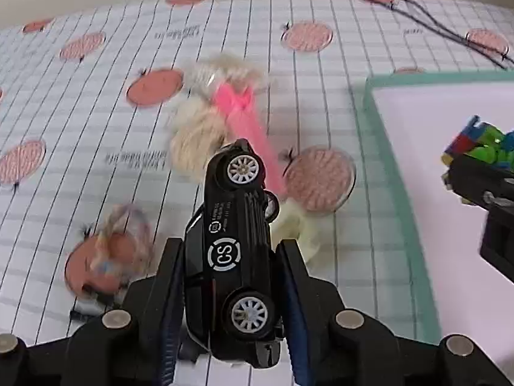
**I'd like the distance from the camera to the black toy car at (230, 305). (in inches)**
Approximately 3.7 in.

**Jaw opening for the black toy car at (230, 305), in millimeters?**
Close to 27 mm.

